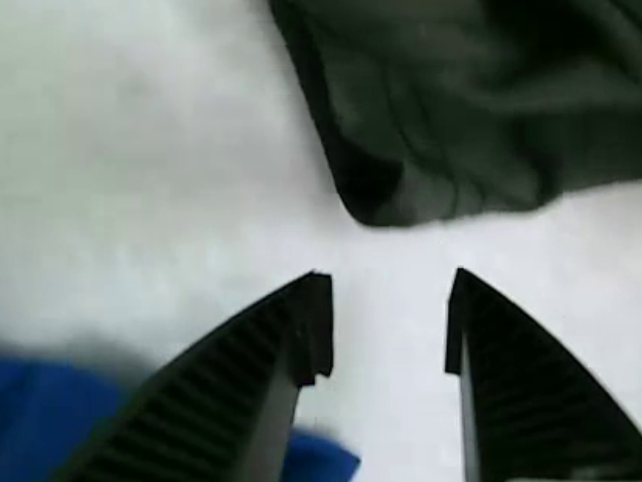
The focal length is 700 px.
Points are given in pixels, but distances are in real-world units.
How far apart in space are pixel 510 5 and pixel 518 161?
3.2cm

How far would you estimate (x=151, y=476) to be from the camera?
8.7cm

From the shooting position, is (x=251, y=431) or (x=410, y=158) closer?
(x=251, y=431)

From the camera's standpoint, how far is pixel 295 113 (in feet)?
0.454

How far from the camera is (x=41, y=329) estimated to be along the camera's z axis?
16.6 cm

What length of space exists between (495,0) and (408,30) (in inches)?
0.80

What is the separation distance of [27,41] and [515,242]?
10.6 cm

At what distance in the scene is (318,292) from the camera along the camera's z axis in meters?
0.127

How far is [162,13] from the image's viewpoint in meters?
0.130

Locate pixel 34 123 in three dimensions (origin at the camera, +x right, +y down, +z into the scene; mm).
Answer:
(-57, -24, 142)

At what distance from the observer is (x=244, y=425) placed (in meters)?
0.096

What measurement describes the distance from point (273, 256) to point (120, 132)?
0.134 ft

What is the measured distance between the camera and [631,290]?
0.155 m

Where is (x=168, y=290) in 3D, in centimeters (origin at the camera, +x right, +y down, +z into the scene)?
(-3.4, 1.1, 15.9)

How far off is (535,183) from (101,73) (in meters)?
0.090

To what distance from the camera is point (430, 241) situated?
5.97 inches

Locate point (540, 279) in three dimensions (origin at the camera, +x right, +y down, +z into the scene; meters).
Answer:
(0.048, 0.008, 0.154)

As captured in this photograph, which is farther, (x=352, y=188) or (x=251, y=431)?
(x=352, y=188)

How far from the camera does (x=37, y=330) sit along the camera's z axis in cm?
16.6

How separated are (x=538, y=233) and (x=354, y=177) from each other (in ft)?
0.138
